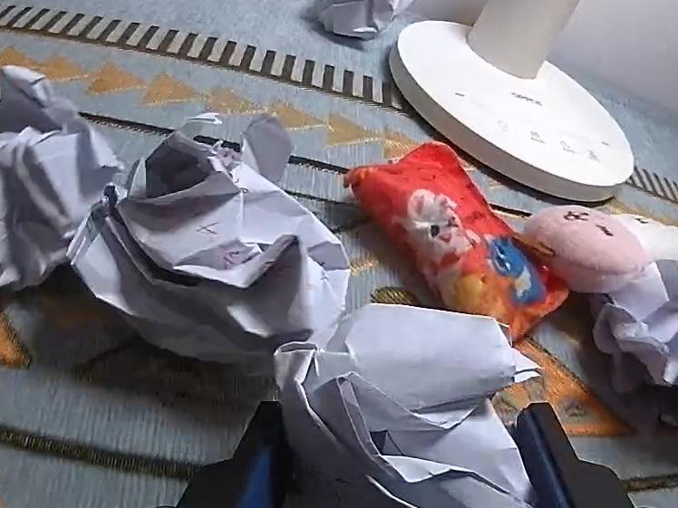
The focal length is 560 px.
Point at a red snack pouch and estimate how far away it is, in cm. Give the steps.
Location: (424, 201)
Opposite edges: (393, 162), (531, 326)
Size in pixels = sqrt((531 - 393)^2 + (326 - 162)^2) = 214 px
True size ≈ 7.3 cm
Distance = focal length * true size / size in pixels = 560 * 7.3 / 214 = 19.1 cm
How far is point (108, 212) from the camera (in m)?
0.117
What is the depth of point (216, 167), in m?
0.119
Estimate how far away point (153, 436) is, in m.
0.121
